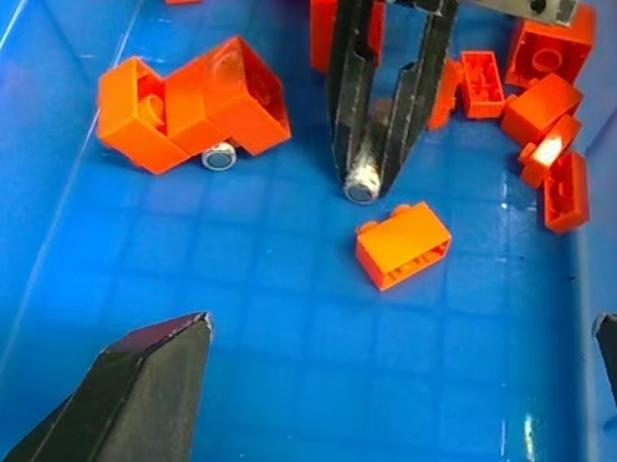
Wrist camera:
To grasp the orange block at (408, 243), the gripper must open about 2.3 cm.
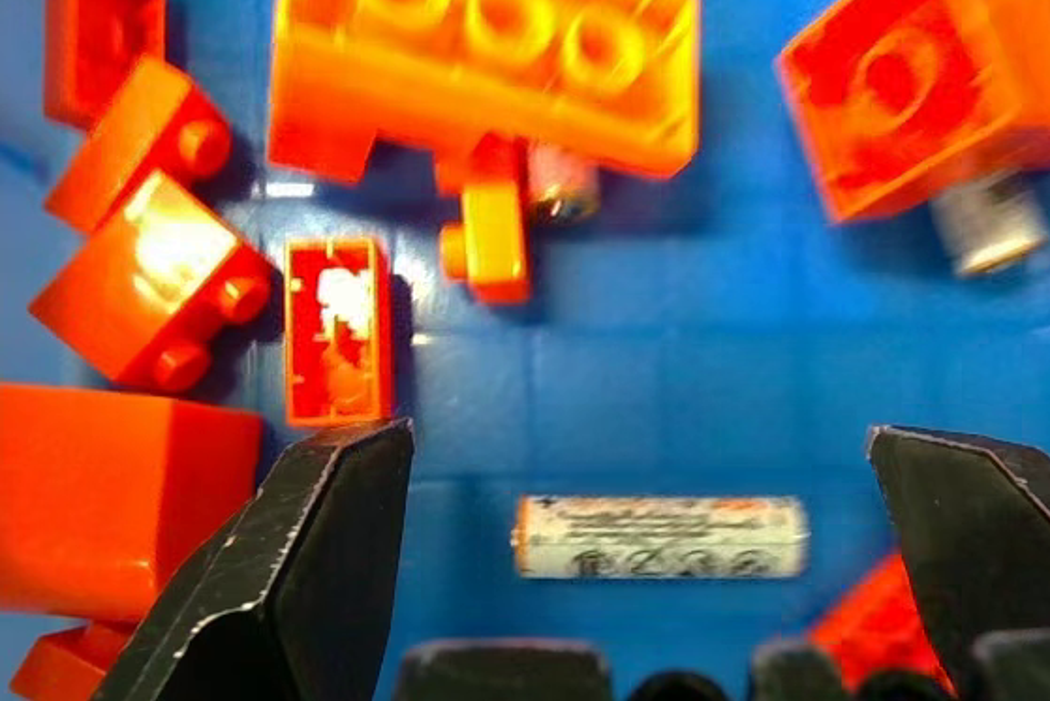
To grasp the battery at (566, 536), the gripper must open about 1.3 cm.
